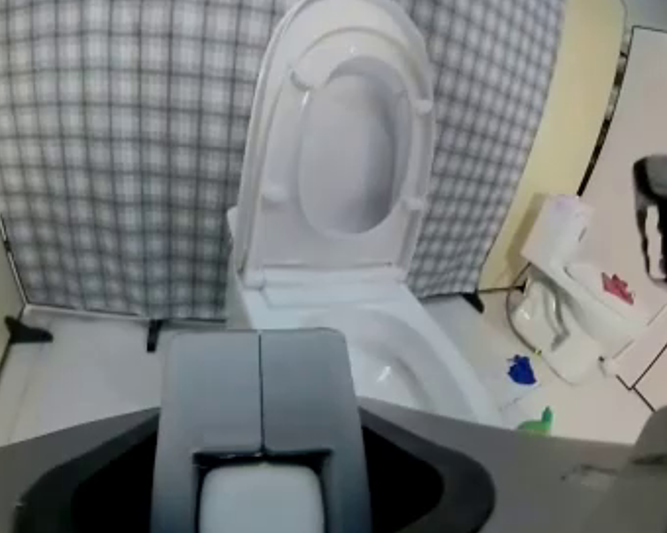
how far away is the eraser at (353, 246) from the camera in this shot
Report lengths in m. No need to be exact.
Eraser not visible
Find the depth of the point at (432, 230). Report lengths in m. No need to be exact.
Approximately 1.12 metres
From this vantage point, how far off is the toilet at (344, 212)? Report lengths in m. No need to be exact.
Approximately 0.60 metres
